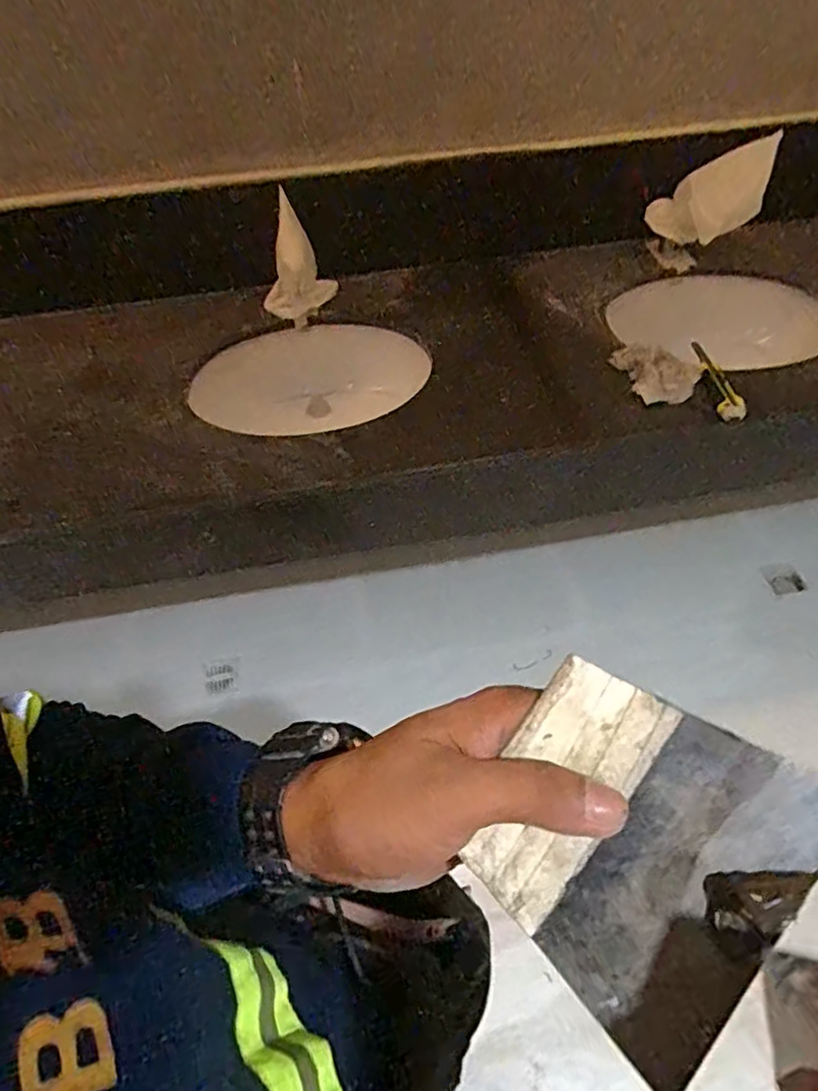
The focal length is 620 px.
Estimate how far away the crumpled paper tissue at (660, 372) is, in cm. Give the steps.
Edges: (608, 360), (694, 392)
Actual size ≈ 15.6 cm
Size in pixels = √((694 - 608)² + (392 - 360)²) = 92 px
Depth = focal length × actual size / size in pixels = 620 × 15.6 / 92 = 105.1 cm
